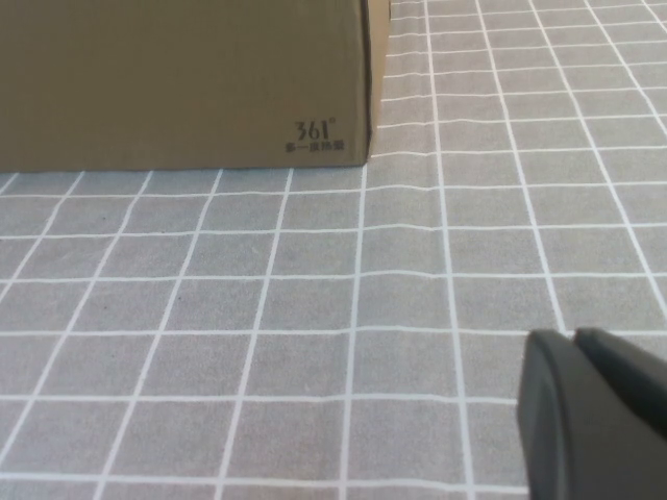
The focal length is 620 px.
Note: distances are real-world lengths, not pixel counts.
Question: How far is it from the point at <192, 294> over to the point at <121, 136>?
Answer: 13.5 cm

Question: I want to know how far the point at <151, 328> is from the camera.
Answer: 31.3 cm

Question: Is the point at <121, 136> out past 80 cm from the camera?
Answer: Nope

